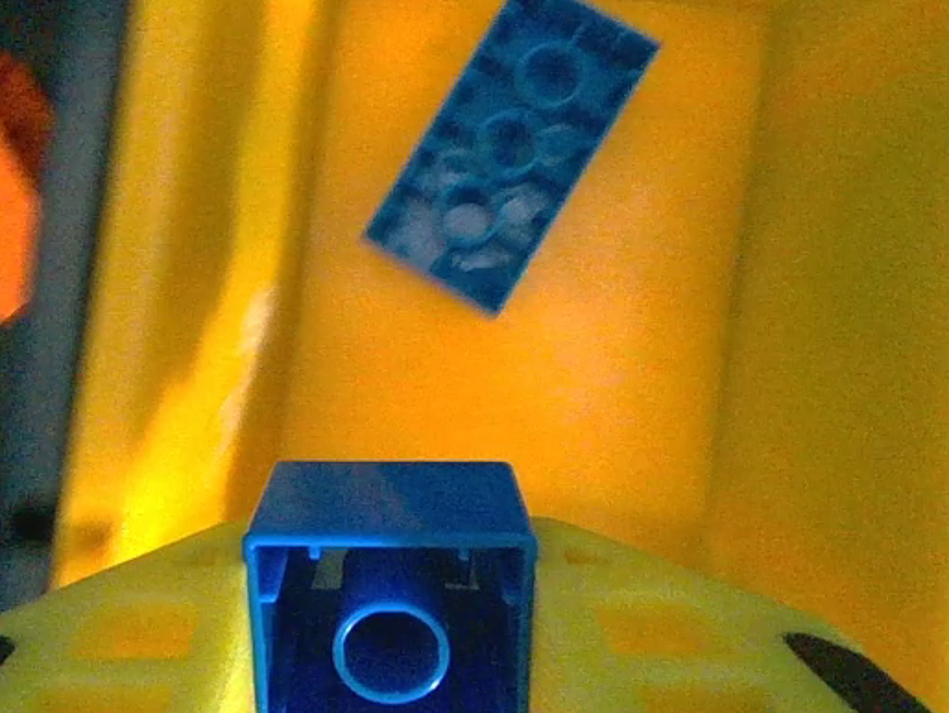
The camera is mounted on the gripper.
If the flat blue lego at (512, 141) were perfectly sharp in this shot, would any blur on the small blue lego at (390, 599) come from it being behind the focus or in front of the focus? in front of the focus
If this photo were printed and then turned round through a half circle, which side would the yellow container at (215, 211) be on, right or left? right
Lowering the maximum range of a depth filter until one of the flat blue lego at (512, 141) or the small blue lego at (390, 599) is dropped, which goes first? the flat blue lego
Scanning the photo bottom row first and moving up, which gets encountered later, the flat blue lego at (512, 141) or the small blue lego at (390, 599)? the flat blue lego
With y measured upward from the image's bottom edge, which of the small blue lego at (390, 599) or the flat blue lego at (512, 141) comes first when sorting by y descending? the flat blue lego
